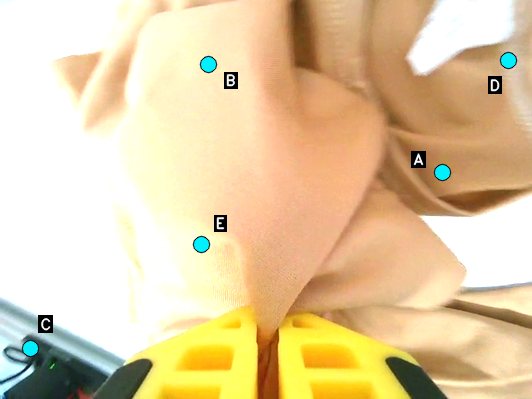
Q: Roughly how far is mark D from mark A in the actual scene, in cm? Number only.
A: 4.6
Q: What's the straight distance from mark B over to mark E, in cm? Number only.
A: 6.4
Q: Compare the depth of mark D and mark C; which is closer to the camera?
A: mark D
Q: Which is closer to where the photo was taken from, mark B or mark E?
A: mark E
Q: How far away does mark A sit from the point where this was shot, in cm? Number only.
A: 13.9
